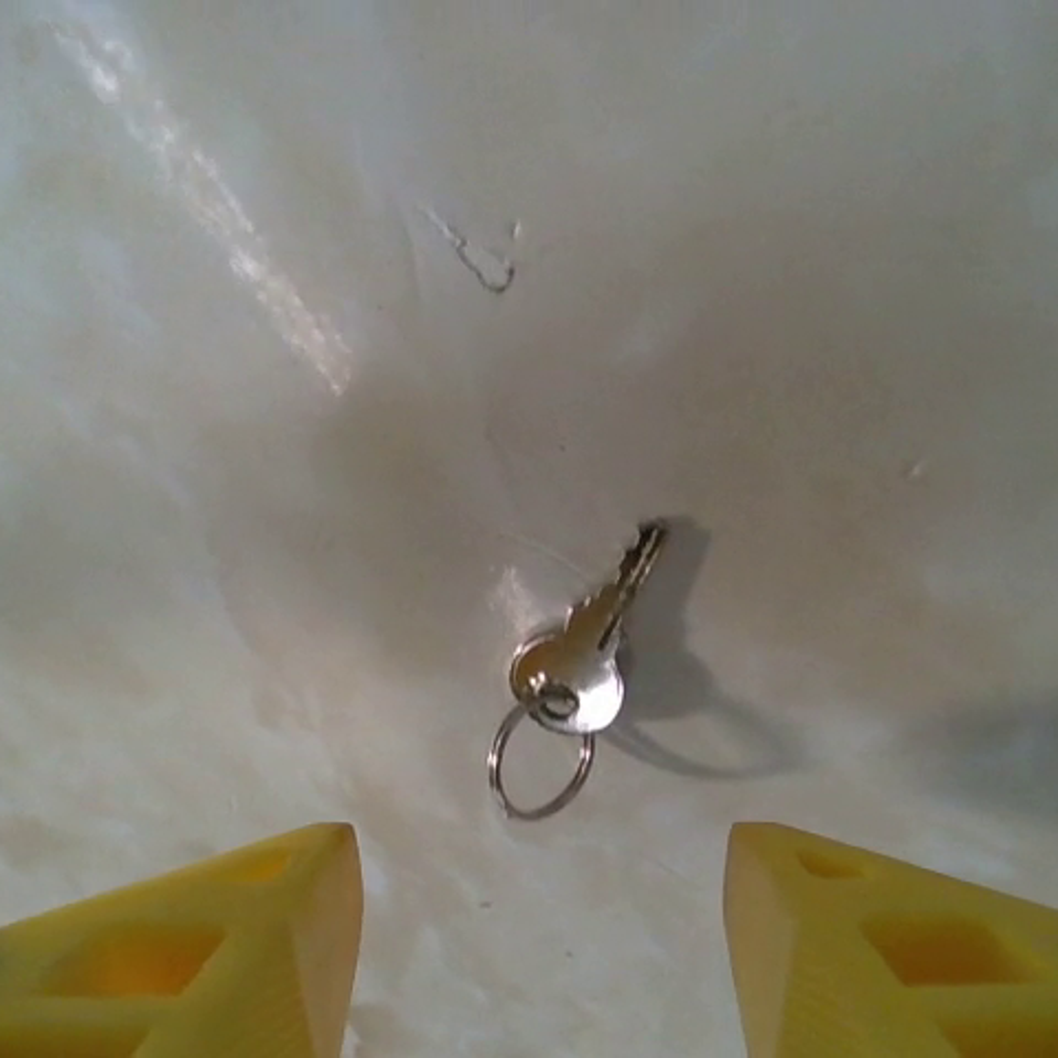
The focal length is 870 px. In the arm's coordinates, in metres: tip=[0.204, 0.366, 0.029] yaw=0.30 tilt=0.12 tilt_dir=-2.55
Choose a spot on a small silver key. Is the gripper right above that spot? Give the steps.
Small silver key: at (598, 640)
Spot straight below the gripper: (561, 738)
Gap right in the image ≈ 0.004 m
Gap up in the image ≈ 0.017 m
Image right, in the arm's axes = (cos(yaw), sin(yaw)) = (cos(0.30), sin(0.30)) = (0.955, 0.296)
Image up, in the arm's axes = (-sin(yaw), cos(yaw)) = (-0.296, 0.955)
Move = gap right * image right + gap up * image up = 0.004 * (0.955, 0.296) + 0.017 * (-0.296, 0.955) = (-0.001, 0.017) m
Goal = tip + move = (0.204, 0.366) + (-0.001, 0.017) = (0.203, 0.383) m
Distance to move = sqrt((-0.001)^2 + 0.017^2) = 0.017 m
Lined up (within 0.02 m)? 0.017 < 0.02, so yes
